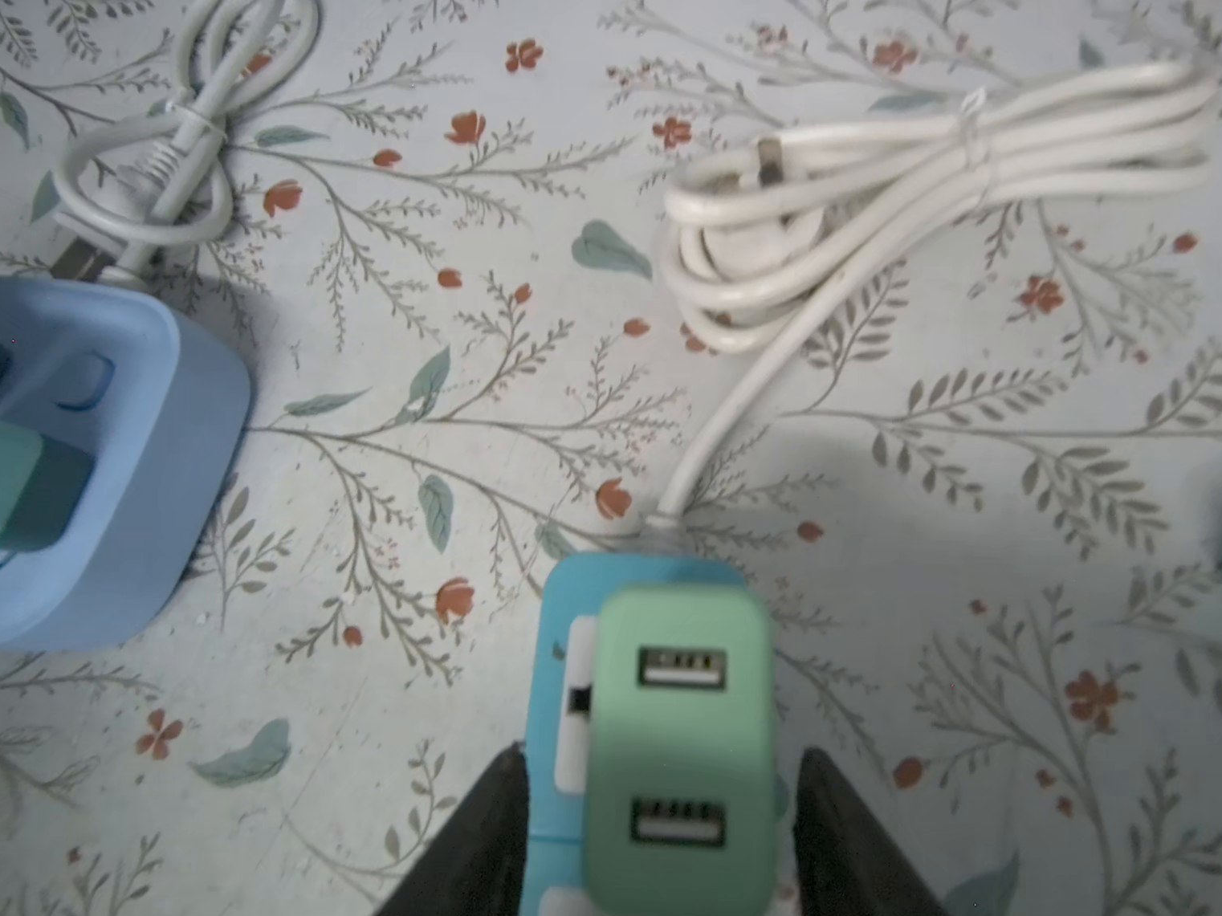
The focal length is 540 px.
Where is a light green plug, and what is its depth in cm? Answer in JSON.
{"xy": [678, 774], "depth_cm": 7.2}
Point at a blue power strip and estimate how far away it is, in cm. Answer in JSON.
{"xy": [544, 914], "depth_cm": 10.7}
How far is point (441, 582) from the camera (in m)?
0.159
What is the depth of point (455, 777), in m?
0.144
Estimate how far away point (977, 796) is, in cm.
13.4
